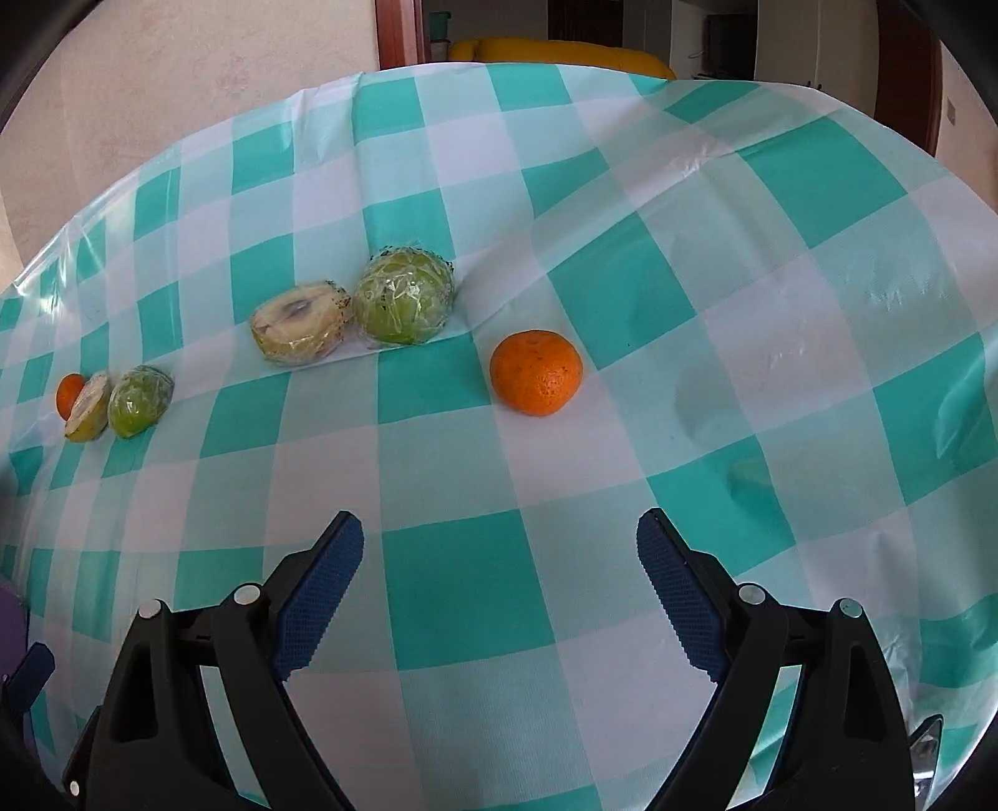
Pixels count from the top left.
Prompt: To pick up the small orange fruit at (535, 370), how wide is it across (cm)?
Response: 3.9

